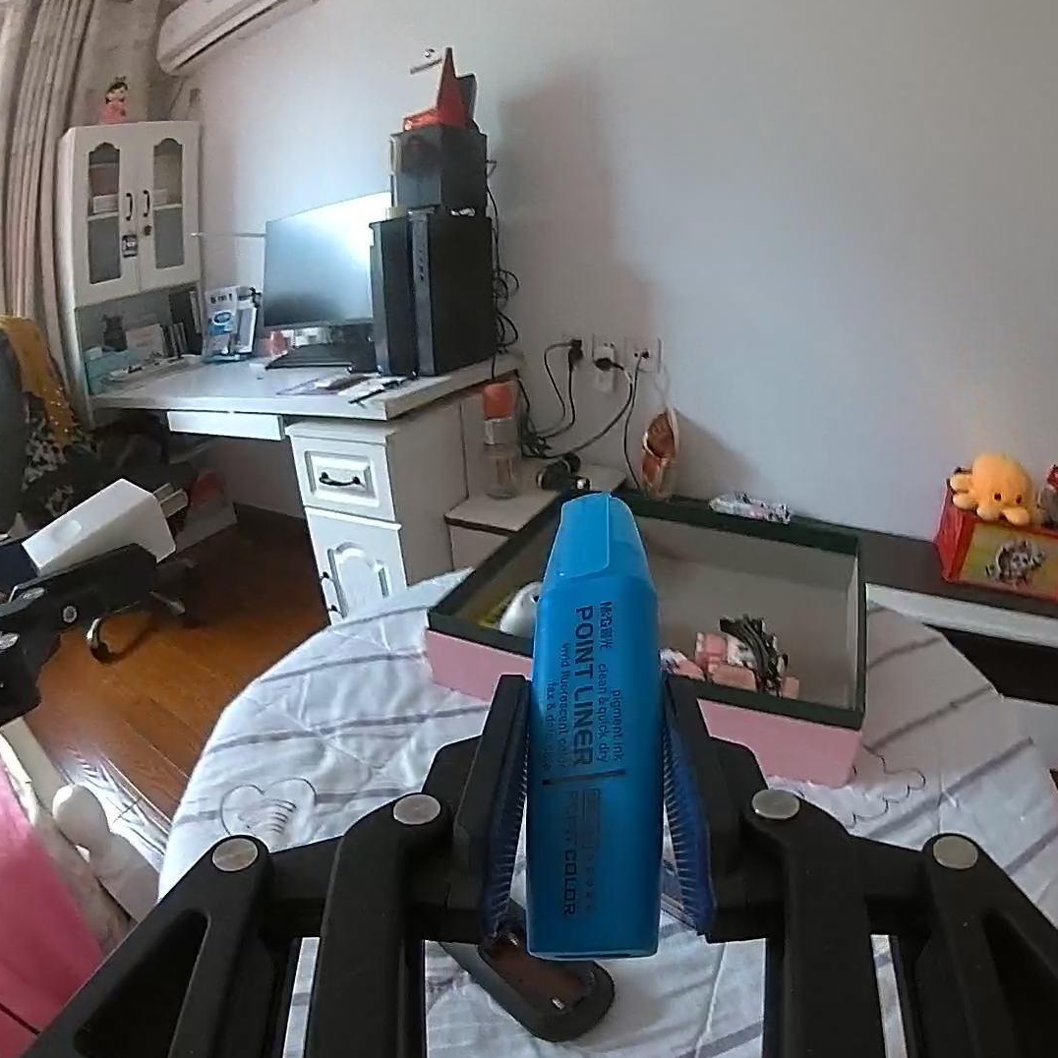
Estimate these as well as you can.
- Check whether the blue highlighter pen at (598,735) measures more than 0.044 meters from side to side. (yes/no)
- No
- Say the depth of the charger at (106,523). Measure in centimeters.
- 14.8 centimeters
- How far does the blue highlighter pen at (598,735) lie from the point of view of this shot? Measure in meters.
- 0.095 meters
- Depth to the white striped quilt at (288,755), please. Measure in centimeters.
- 32.7 centimeters
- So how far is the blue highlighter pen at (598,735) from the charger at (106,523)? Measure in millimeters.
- 168 millimeters
